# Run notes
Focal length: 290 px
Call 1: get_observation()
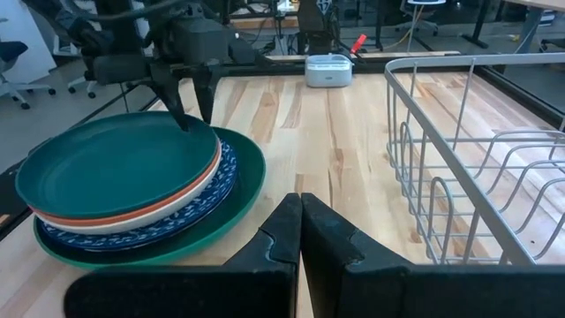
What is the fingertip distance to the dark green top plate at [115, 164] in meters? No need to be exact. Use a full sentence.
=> The Euclidean distance from the gripper fingertips to the dark green top plate at [115, 164] is 0.30 m.
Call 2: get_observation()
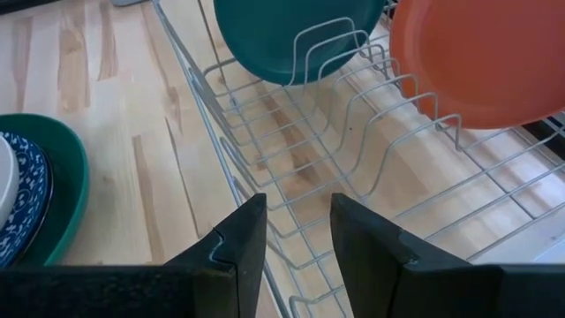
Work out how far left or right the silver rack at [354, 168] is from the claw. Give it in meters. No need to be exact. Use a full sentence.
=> The left/right gap between the gripper fingers and the silver rack at [354, 168] measures 0.06 m to the right.
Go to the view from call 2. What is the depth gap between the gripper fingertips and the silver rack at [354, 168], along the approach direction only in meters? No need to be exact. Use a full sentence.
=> Depth-wise, along the approach, the silver rack at [354, 168] lies in front of the fingers by 0.17 m.
